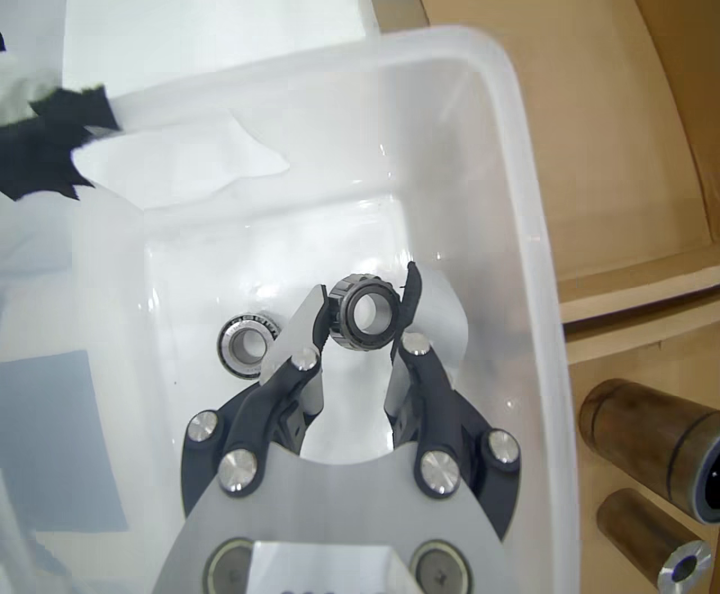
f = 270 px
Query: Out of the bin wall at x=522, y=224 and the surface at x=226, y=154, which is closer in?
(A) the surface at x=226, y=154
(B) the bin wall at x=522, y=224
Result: B
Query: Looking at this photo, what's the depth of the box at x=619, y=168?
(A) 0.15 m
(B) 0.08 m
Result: A
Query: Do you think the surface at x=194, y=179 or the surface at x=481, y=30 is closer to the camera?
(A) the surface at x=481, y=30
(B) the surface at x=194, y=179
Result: B
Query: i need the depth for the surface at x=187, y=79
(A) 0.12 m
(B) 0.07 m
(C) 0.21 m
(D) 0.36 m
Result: B
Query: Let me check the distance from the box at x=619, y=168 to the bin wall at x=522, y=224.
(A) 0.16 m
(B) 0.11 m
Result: A
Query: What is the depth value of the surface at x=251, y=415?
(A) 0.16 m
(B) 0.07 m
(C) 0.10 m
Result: B
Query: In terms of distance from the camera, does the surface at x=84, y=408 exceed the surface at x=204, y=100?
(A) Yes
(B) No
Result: A
